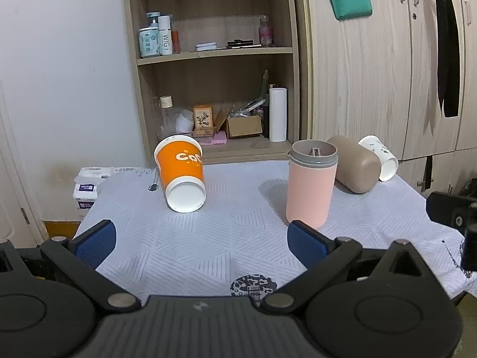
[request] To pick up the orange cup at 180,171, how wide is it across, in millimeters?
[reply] 71mm
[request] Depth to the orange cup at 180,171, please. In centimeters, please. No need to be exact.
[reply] 40cm
